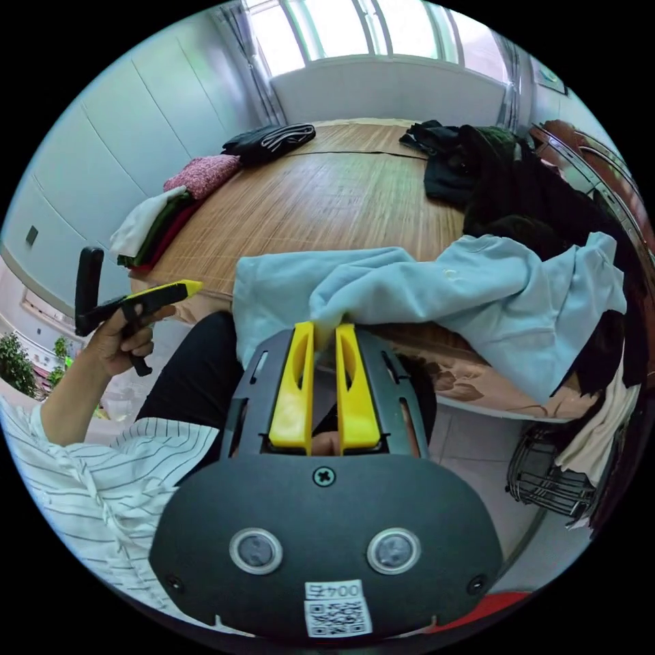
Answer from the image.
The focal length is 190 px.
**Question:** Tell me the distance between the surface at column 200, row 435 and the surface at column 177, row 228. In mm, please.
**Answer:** Somewhere around 954 mm.

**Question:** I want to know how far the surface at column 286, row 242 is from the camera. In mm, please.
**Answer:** Its depth is about 462 mm.

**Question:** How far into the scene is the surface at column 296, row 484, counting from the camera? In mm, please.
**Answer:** The surface at column 296, row 484 sits about 44 mm away.

